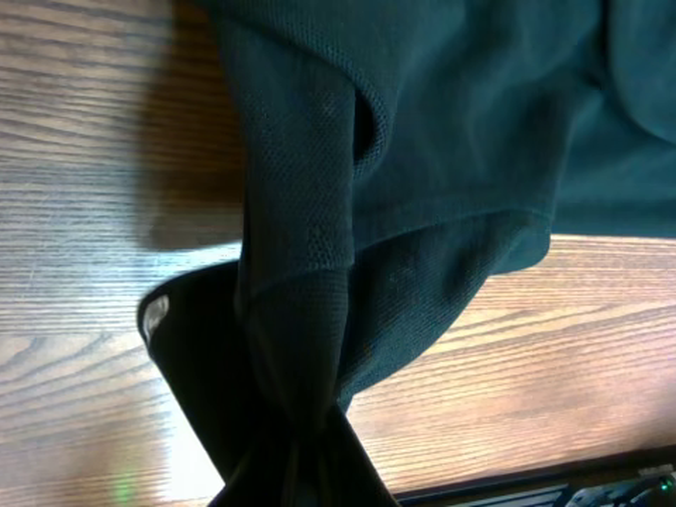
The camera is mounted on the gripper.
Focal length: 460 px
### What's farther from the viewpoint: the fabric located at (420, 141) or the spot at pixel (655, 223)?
Between the fabric located at (420, 141) and the spot at pixel (655, 223), the one lying at greater depth is the spot at pixel (655, 223).

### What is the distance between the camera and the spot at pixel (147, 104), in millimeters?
The spot at pixel (147, 104) has a depth from the camera of 174 mm.

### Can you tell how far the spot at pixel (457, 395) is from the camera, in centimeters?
The camera sees the spot at pixel (457, 395) at a depth of 34.7 cm.

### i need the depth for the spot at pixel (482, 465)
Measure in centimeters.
Along the camera's viewing axis, the spot at pixel (482, 465) is 41.7 cm out.

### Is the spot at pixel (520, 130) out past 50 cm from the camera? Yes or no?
No.

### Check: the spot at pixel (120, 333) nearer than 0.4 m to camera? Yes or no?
Yes.

